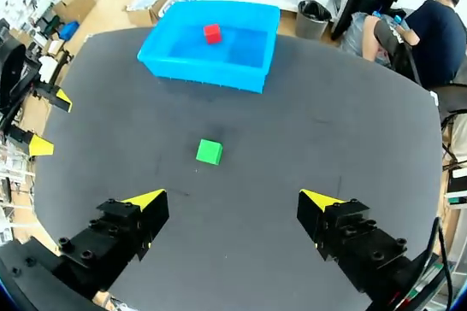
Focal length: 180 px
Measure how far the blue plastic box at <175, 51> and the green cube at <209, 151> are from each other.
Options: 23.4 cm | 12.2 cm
23.4 cm
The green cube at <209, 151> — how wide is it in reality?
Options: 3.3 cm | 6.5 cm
3.3 cm
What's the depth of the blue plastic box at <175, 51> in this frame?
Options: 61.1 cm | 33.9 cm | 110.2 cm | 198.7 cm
33.9 cm
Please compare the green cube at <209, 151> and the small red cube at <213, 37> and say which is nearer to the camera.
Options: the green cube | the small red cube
the green cube
